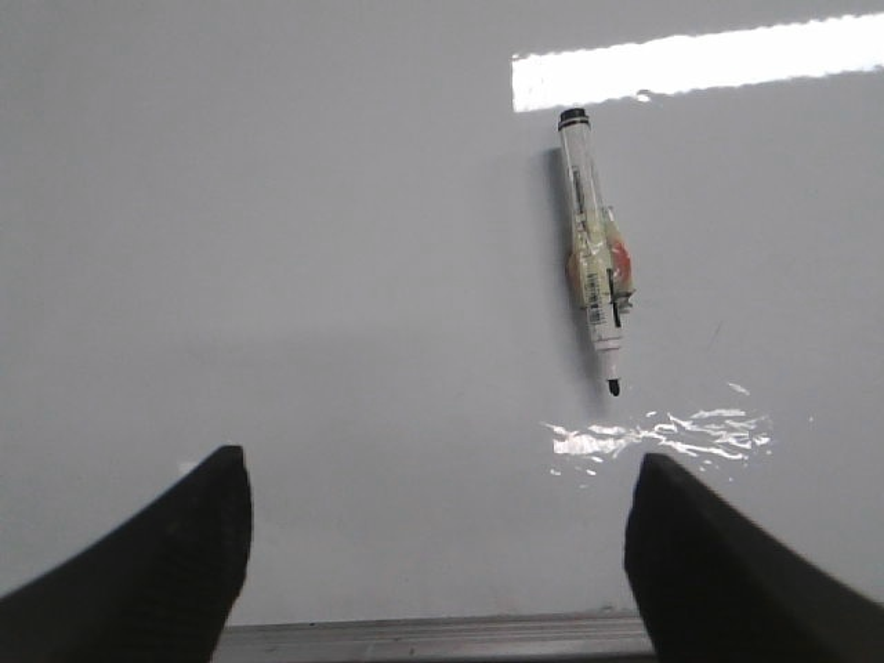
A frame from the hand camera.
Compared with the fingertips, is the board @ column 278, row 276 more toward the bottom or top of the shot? Top
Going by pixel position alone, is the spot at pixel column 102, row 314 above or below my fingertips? Above
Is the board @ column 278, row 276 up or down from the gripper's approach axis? Down
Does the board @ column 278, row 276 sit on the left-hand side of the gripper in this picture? Yes
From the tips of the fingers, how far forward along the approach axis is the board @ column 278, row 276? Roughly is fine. 24 centimeters
